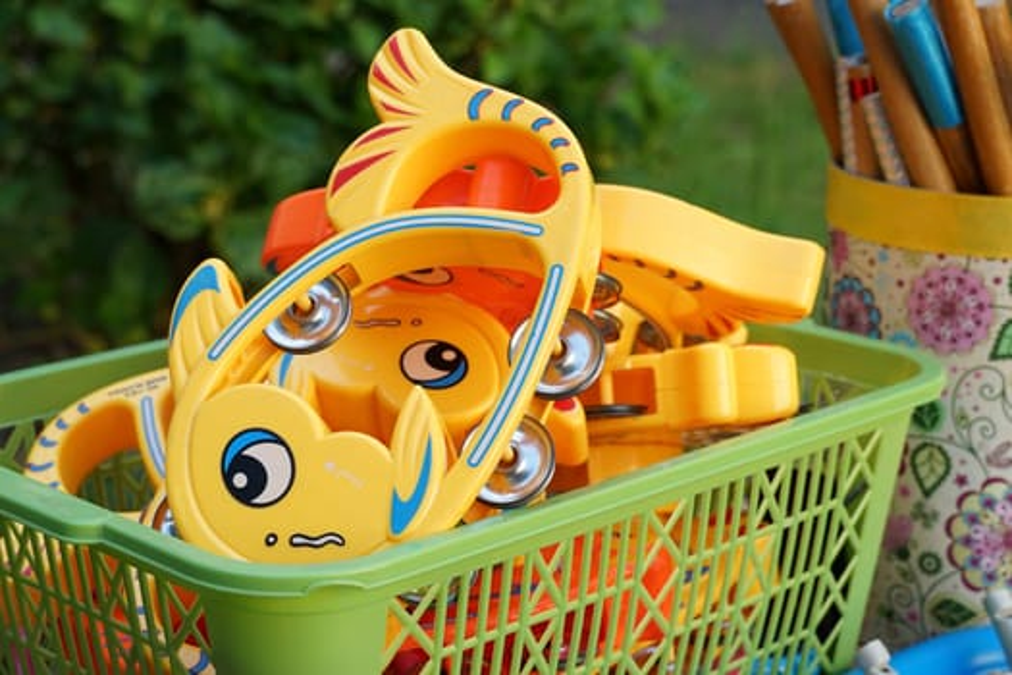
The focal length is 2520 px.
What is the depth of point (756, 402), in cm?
112.2
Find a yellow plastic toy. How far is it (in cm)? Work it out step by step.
Pixel: (378, 240)
Opposite edges: (239, 556), (521, 101)
Size in the image = sqrt((521 - 239)^2 + (556 - 101)^2) = 535 px
True size ≈ 22.0 cm
Depth = focal length * true size / size in the image = 2520 * 22.0 / 535 = 103.6 cm
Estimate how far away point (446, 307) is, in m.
1.104
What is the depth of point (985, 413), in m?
1.226
